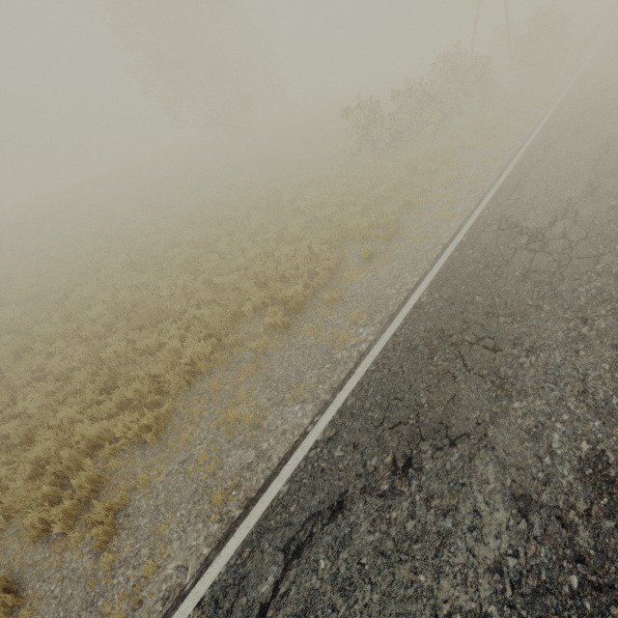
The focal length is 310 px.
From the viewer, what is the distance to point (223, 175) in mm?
20812

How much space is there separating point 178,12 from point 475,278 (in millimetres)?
33540

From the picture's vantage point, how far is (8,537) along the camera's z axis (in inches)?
200

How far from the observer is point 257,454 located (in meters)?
5.09

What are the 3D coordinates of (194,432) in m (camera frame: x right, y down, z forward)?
(-2.11, 2.27, 5.69)

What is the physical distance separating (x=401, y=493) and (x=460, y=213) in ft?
28.0

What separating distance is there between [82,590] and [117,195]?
1066 inches

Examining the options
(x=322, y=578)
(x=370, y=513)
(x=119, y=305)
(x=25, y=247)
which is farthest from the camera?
(x=25, y=247)

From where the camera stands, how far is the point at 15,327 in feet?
32.9

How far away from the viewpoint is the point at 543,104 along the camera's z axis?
1645 cm

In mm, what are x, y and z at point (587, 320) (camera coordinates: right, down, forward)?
(4705, 188, 5219)

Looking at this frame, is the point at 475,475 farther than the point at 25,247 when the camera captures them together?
No

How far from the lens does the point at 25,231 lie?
22.7m

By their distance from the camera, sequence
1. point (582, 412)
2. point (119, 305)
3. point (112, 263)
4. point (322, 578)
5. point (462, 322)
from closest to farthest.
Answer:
point (322, 578), point (582, 412), point (462, 322), point (119, 305), point (112, 263)

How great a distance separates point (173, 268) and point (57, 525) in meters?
8.32

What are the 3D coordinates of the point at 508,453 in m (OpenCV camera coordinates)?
(2.56, 1.86, 3.97)

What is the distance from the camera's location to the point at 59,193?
3488 cm

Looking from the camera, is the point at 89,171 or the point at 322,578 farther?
the point at 89,171

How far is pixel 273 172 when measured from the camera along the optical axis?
18.3 m

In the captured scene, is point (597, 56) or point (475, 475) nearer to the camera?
point (475, 475)

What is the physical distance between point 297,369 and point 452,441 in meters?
3.08

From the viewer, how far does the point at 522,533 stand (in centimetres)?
334
